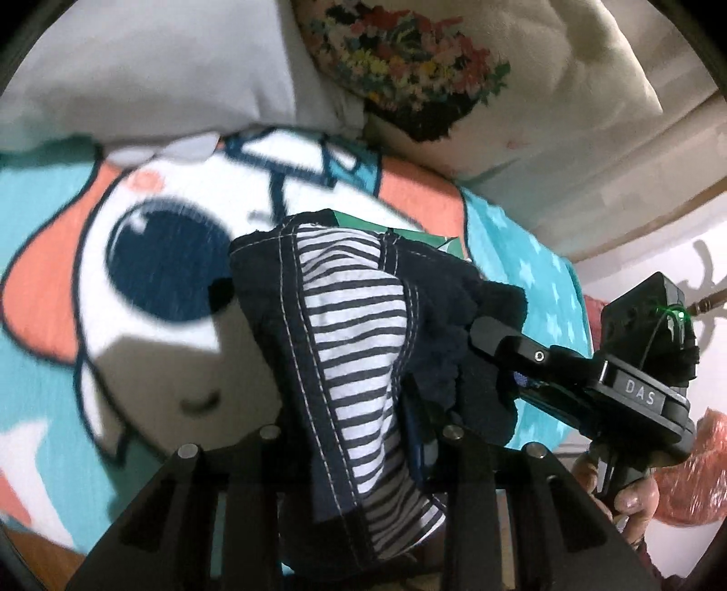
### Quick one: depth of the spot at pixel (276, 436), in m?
0.079 m.

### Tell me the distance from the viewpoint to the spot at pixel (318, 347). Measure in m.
0.095 m.

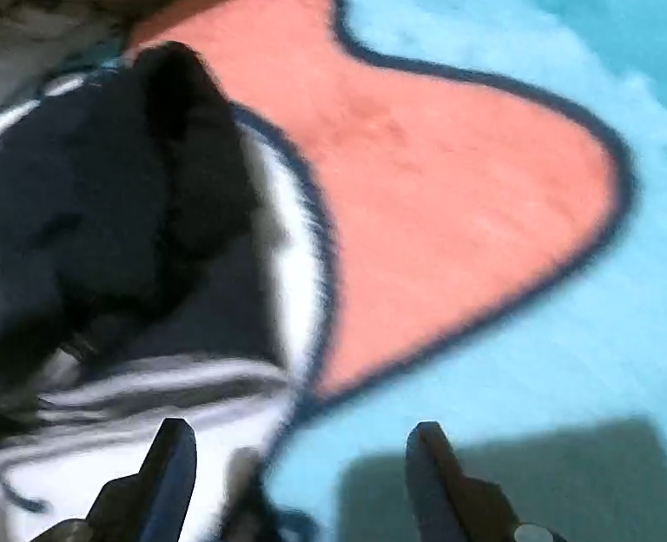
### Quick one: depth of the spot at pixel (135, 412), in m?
0.161 m.

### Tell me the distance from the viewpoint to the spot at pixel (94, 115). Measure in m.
0.168 m.

